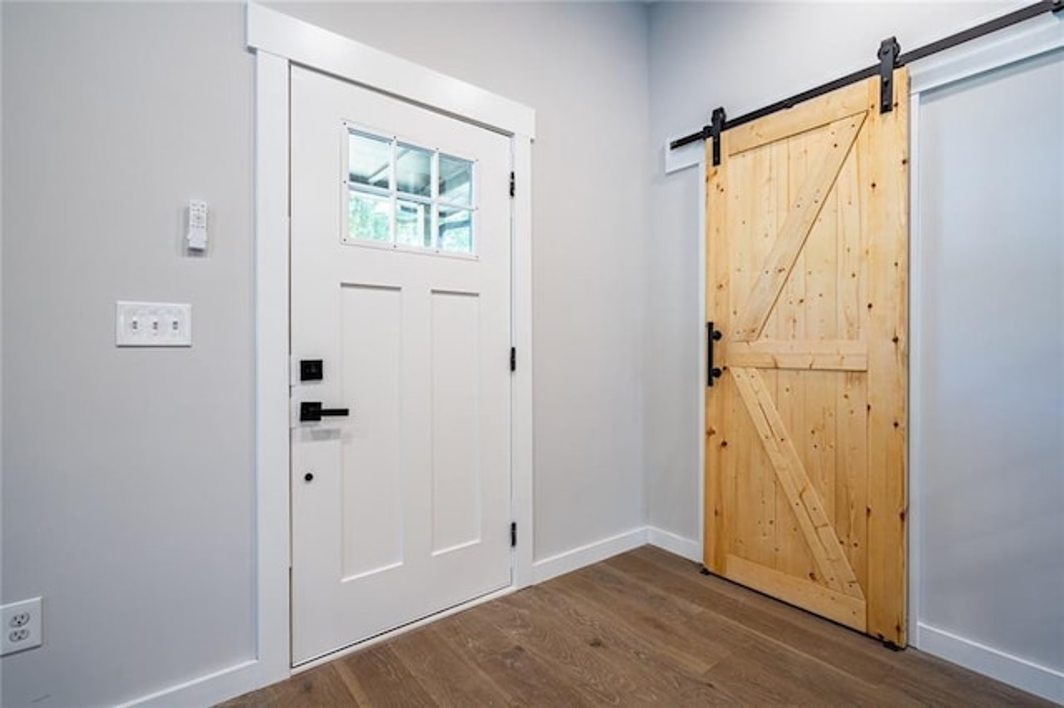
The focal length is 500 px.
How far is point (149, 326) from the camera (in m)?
1.551
